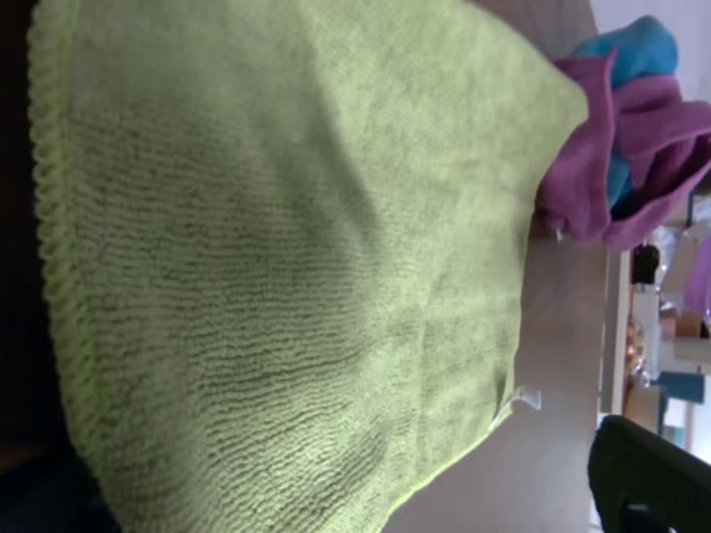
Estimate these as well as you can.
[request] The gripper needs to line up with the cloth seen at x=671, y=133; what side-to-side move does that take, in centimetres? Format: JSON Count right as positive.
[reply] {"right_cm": 22.7}
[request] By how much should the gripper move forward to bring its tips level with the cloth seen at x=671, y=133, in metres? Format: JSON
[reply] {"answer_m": 0.288}
